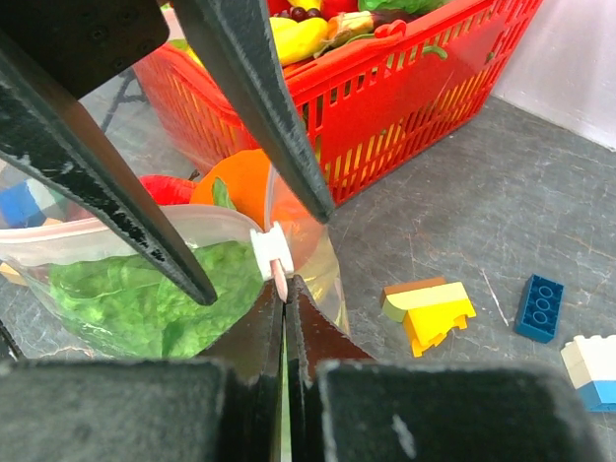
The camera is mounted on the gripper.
Could you check which is nearer to the camera, the point at (331, 113) or the point at (576, 150)? Use a full sentence. -> For the point at (331, 113) versus the point at (576, 150), closer to the camera is the point at (331, 113).
Compare the depth of the point at (259, 111) and the point at (377, 164); which is closer to the camera? Use a full sentence. -> Comparing how far the point at (259, 111) and the point at (377, 164) are from the camera, the nearer is the point at (259, 111).
How far from the camera would you say the point at (384, 104) is in cm? Use a full sentence. -> The distance between the lens and the point at (384, 104) is 41.8 centimetres.
The point at (576, 150) to the point at (331, 113), how far in cm? Use a full sentence. -> Taking depth into account, the point at (576, 150) and the point at (331, 113) are 41.8 centimetres apart.
Checking: how far is the point at (444, 265) from my camera right now in cm? Use a full sentence. -> The depth at the point at (444, 265) is 48.8 centimetres.
Range to the point at (556, 406) in cm? Use a full sentence. -> The range from the camera to the point at (556, 406) is 3.2 centimetres.
